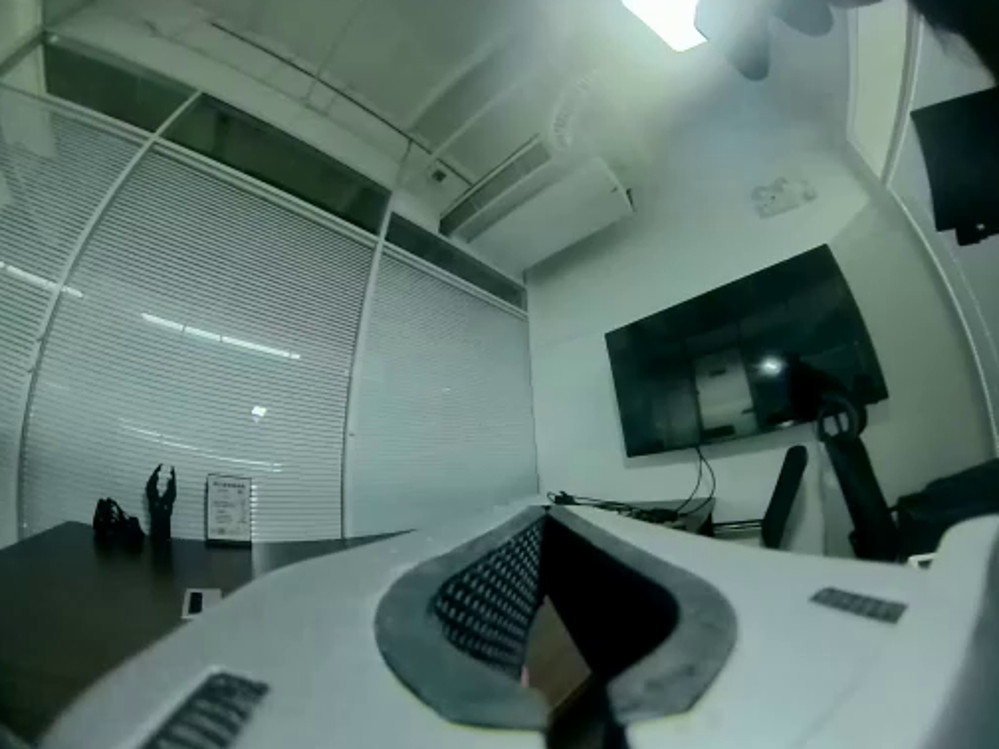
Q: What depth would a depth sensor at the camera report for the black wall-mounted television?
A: 50.7 inches
